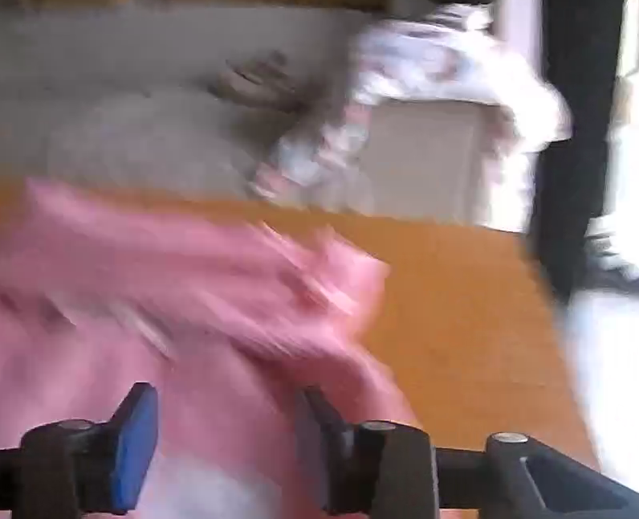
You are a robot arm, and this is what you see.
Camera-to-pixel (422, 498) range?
Roughly 7.5cm.

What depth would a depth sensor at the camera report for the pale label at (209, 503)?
Roughly 23.5cm.

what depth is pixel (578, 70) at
Roughly 132.0cm.

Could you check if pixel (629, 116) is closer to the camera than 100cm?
No.

